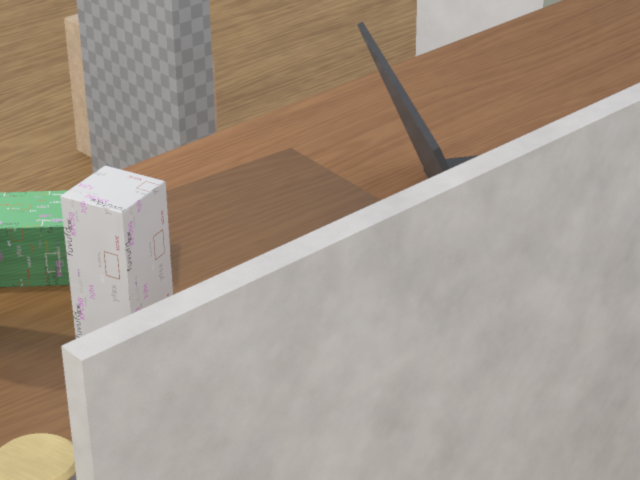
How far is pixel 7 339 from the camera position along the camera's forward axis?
1.540 meters

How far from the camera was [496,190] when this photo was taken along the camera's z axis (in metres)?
1.018

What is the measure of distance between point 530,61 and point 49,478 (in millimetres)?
1218

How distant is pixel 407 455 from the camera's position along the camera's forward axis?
41.86 inches

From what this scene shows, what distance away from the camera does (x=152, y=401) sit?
860 mm

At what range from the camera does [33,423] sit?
141.3cm

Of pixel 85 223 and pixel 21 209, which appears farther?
pixel 21 209

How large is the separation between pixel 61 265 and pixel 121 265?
0.910ft

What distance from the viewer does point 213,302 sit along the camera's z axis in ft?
2.835

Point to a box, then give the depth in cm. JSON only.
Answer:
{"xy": [116, 246], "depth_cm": 135.2}

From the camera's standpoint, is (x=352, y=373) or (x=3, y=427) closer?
(x=352, y=373)

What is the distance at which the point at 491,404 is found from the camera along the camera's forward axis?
111.6 cm

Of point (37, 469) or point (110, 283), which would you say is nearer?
point (37, 469)

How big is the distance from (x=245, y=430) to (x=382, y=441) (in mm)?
143

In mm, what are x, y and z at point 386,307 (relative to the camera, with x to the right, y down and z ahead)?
(44, 45, 981)

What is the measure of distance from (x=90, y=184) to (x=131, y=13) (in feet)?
4.958

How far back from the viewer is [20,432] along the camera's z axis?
4.597 ft

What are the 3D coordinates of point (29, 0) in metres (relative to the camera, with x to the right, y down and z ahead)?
(-0.876, -0.722, 4.437)
